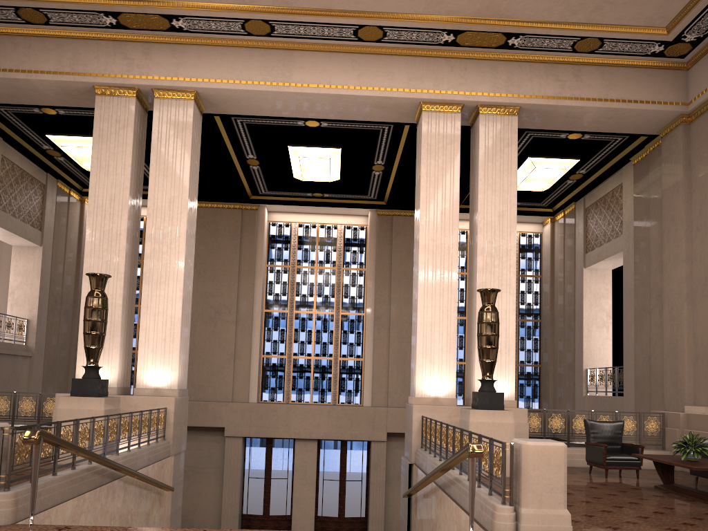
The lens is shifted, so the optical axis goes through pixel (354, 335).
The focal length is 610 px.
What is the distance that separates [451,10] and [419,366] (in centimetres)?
583

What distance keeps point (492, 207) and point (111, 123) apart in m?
6.87

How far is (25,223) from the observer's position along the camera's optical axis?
47.3ft

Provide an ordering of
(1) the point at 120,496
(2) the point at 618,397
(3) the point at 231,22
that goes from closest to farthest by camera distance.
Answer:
(1) the point at 120,496 < (3) the point at 231,22 < (2) the point at 618,397

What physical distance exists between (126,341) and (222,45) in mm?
5484

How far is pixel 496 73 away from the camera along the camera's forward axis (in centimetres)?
1084

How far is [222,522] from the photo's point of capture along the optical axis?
54.0 feet

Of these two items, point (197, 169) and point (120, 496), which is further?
point (197, 169)

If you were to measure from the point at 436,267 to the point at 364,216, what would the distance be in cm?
796

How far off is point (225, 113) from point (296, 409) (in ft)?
26.7

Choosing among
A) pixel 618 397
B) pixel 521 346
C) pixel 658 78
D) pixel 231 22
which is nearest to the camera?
pixel 231 22

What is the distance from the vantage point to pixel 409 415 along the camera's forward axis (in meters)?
10.6

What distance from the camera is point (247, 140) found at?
13.3 metres

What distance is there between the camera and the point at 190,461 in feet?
56.2

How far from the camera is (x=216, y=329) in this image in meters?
17.1

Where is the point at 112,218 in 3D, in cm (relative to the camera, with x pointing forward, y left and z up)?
(1055, 419, 203)

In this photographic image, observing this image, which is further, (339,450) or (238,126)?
(339,450)

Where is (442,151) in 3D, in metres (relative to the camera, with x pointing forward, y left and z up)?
(10.87, -1.59, 3.29)

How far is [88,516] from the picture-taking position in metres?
6.60

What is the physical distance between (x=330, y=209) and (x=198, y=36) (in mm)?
7576

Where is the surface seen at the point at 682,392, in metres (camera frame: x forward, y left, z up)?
(10.76, -5.80, -1.01)

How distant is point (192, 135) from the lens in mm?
10774

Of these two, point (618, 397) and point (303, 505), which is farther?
point (303, 505)
